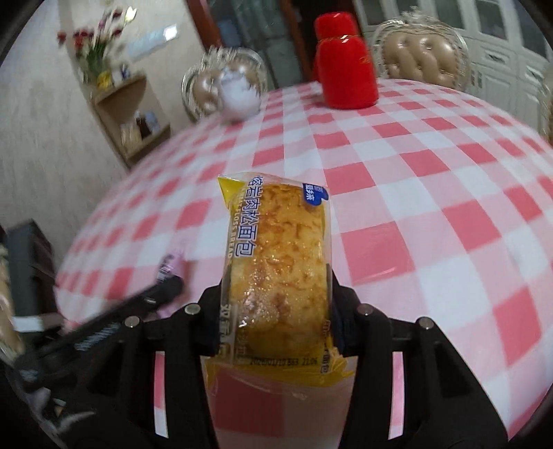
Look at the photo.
**What is the distance between the camera and the bread pack at 276,272? (in mm) Roughly is fine. Digits only.**
90

**Work out which of point 217,169 and point 154,152 is closer to the camera.**
point 217,169

**So how far away from us is point 157,185 in this picture? (in mm) Roughly is fine. Digits only.**
432

**Let me know the depth of point 162,299. (in mm) Roughly is fine. Digits only.**
148

**Please tell me the depth of point 252,261 as seen from the camera. (in mm) Roughly is fine. Digits only.**
92

